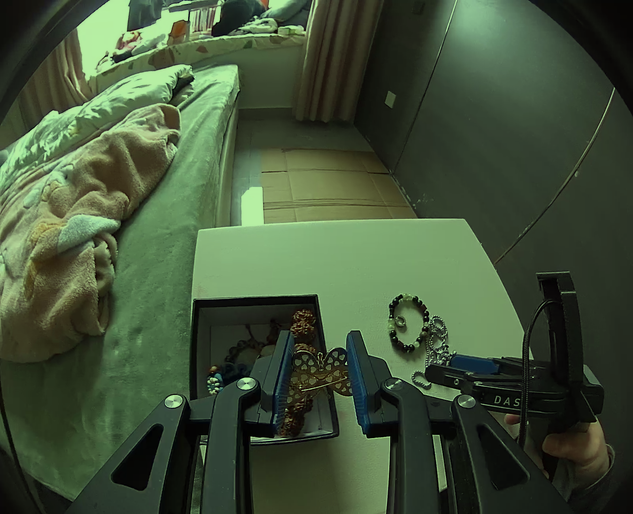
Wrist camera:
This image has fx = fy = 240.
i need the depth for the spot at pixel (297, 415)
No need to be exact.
14 centimeters
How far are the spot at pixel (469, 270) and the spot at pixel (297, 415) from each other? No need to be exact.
31 centimeters
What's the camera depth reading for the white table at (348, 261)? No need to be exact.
30 centimeters
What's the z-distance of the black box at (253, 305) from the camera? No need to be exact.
19 centimeters
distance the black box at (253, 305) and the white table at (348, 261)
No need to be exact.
14 centimeters
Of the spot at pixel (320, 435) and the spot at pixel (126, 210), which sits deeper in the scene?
the spot at pixel (126, 210)
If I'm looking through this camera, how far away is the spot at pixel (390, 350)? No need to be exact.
24 centimeters
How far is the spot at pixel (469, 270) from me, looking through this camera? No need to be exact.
32 centimeters
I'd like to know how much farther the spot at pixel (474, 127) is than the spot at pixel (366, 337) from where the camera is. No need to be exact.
35 centimeters
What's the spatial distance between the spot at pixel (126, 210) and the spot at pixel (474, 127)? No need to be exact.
98 centimeters
